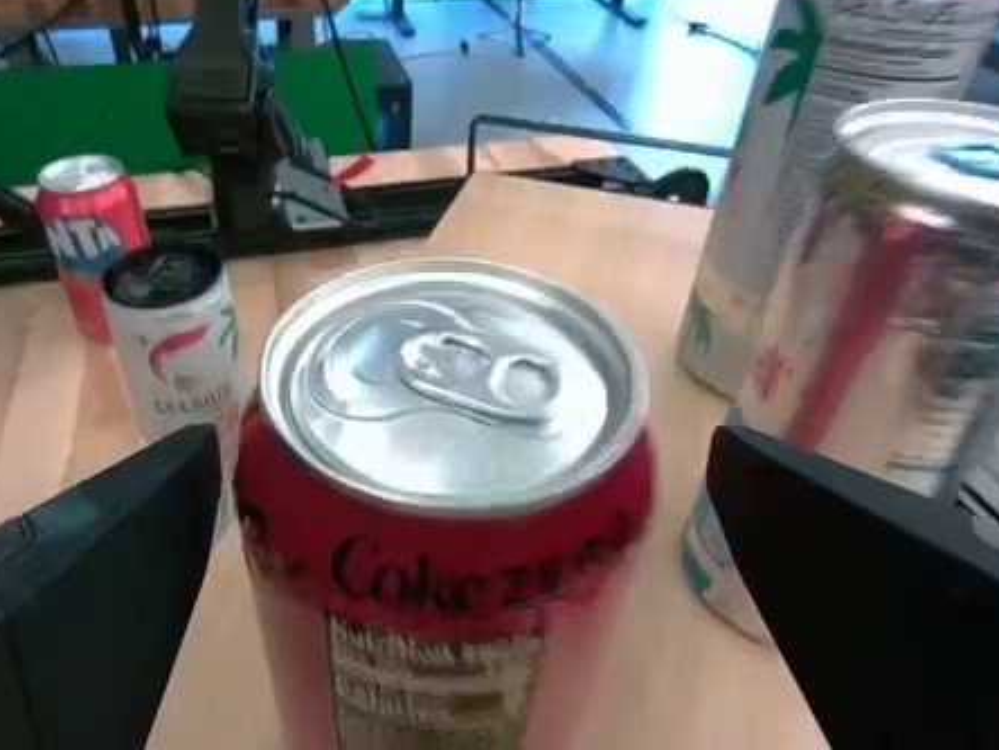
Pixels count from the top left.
(1) If a scanner read the photo column by column starting from the left, which would it reach first: the white can seen at x=165, y=284 or the blue-topped can seen at x=961, y=244?
Solution: the white can
(2) An arrow drawn on the photo from the white can seen at x=165, y=284 to the blue-topped can seen at x=961, y=244 points which way horizontally, left or right?
Solution: right
